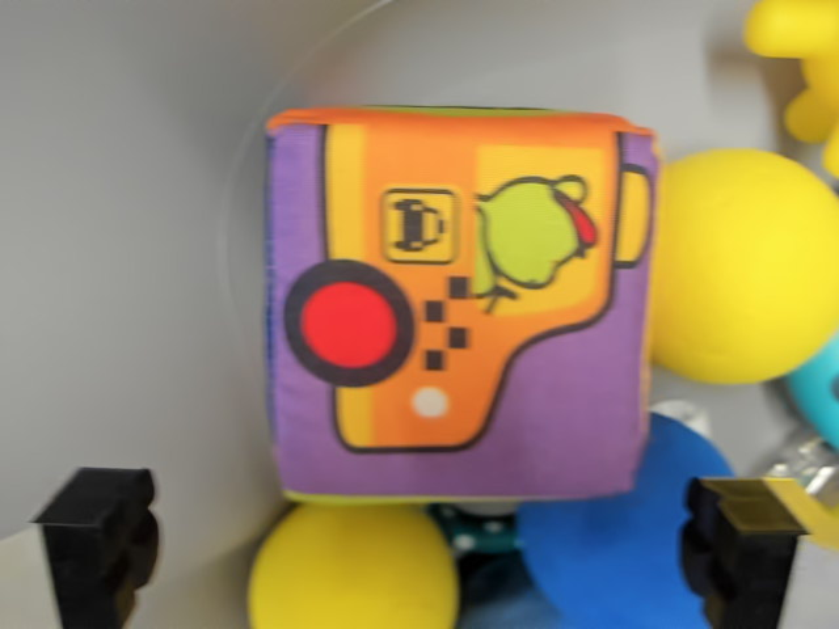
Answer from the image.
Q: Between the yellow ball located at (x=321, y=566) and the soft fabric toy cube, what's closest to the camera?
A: soft fabric toy cube
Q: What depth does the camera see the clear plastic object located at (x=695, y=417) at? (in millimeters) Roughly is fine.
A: 206
